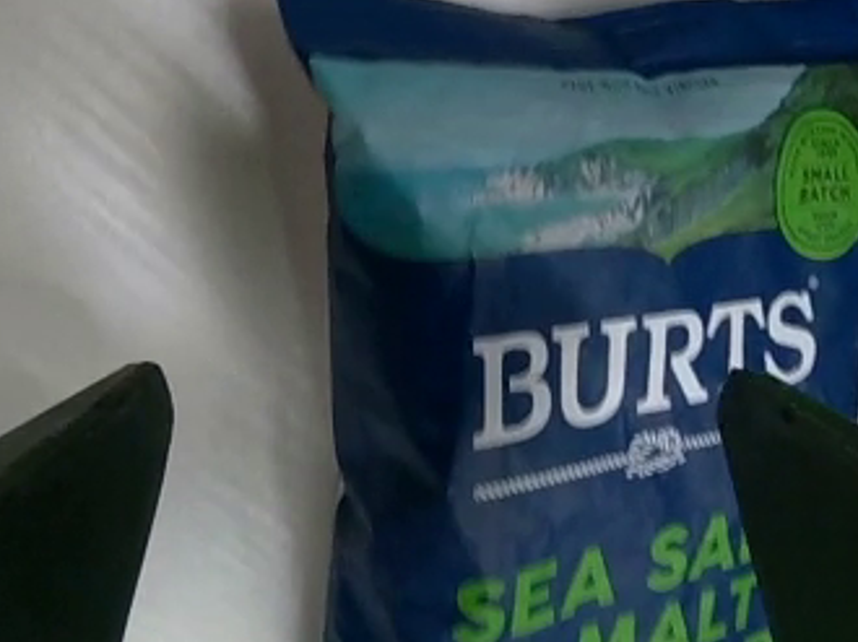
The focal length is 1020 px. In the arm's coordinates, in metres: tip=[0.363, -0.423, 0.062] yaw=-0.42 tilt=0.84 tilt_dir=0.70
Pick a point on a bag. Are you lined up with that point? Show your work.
Bag: at (591, 471)
Spot straight below the gripper: (410, 356)
Gap right in the image ≈ 0.034 m
Gap up in the image ≈ -0.024 m
Image right, in the arm's axes = (cos(yaw), sin(yaw)) = (cos(-0.42), sin(-0.42)) = (0.913, -0.408)
Image up, in the arm's axes = (-sin(yaw), cos(yaw)) = (0.408, 0.913)
Move = gap right * image right + gap up * image up = 0.034 * (0.913, -0.408) + (-0.024) * (0.408, 0.913) = (0.021, -0.036) m
New position = tip + move = (0.363, -0.423) + (0.021, -0.036) = (0.384, -0.459) m
Length of the move = sqrt(0.021^2 + (-0.036)^2) = 0.042 m
Lined up (within 0.02 m)? 0.042 >= 0.02, so no
